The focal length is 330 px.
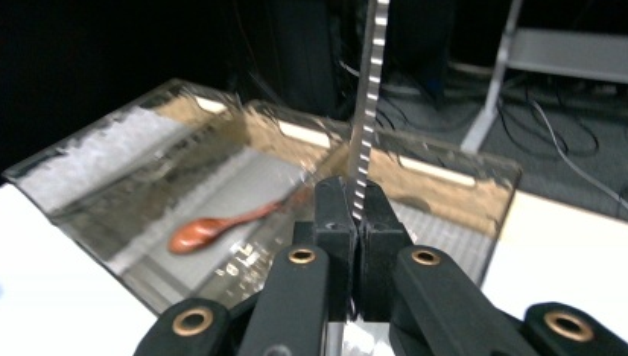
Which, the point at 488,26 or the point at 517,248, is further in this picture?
the point at 488,26

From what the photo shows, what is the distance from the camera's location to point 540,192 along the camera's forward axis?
1.184 meters

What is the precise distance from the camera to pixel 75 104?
3.364 ft

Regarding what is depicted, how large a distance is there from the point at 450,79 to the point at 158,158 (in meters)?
1.781

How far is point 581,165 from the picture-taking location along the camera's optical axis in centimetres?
123.9

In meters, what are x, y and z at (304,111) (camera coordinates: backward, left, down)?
(-1.642, 0.045, -0.328)

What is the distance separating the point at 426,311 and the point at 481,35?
2047 millimetres

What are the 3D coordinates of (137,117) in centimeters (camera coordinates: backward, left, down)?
(-49.9, 27.0, -9.2)

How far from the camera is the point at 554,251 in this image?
0.316 m

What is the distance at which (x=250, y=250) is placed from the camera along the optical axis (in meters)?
0.276

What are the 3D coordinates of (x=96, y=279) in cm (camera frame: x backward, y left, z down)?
(-35.9, 24.0, 11.2)

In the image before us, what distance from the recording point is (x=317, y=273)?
0.215ft

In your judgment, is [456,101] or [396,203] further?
[456,101]

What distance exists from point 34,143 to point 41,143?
19 millimetres

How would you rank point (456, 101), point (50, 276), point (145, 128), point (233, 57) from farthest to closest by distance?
point (456, 101)
point (233, 57)
point (145, 128)
point (50, 276)

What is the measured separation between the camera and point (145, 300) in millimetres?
325

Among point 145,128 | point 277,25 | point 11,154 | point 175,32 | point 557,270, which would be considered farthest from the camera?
point 277,25

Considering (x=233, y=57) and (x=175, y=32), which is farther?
(x=233, y=57)

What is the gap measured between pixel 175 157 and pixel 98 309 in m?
0.180

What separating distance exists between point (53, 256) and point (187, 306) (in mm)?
447

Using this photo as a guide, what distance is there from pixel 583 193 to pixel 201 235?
1.323m

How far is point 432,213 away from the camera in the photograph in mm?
364

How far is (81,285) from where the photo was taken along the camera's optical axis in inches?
13.98
